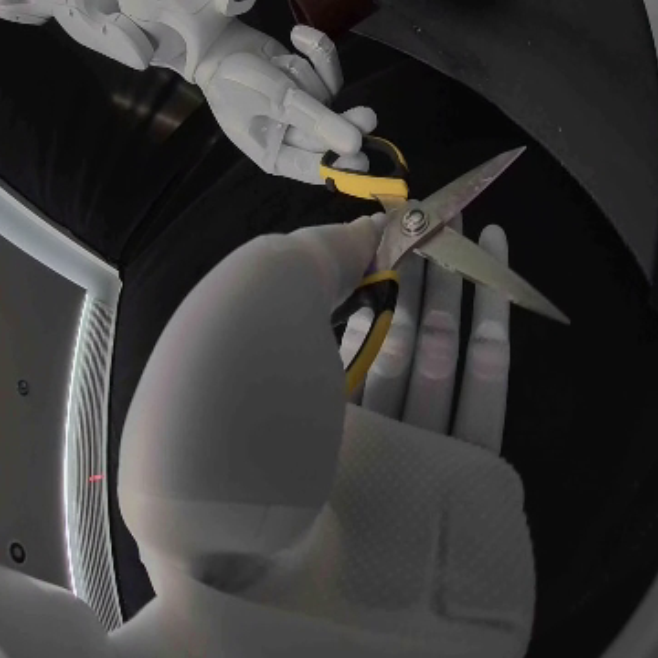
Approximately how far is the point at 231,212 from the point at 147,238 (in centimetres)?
79.1

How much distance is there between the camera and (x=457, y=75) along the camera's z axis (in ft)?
0.658

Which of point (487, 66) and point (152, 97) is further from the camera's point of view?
point (152, 97)

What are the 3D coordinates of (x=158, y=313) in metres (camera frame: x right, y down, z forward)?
(-0.793, -0.037, 0.982)

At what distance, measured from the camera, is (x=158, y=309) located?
0.989 meters

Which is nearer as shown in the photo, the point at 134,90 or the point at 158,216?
the point at 134,90

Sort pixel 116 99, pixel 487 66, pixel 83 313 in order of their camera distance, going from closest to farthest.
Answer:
pixel 487 66 → pixel 116 99 → pixel 83 313

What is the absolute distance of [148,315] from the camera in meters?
1.025

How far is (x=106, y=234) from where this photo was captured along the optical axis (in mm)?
1120

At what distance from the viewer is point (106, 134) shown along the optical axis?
2.317 feet

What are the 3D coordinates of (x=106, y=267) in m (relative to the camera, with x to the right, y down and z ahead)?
(-1.541, -0.289, 1.261)

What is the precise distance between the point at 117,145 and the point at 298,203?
997 mm

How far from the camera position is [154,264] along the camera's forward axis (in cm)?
112.2

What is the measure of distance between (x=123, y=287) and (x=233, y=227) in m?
1.135

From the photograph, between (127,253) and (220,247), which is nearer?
(220,247)

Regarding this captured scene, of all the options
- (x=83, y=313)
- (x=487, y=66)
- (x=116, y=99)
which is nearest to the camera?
(x=487, y=66)

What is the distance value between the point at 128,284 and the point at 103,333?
12.39 inches

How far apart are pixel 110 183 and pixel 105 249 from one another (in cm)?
49.7

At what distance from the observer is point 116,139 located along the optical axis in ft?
2.454

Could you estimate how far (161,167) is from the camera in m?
0.943

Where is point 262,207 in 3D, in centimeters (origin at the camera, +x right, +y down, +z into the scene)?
(-23.3, -34.1, 80.1)

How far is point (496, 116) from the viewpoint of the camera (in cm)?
18.7

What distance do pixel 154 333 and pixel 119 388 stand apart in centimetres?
43.6
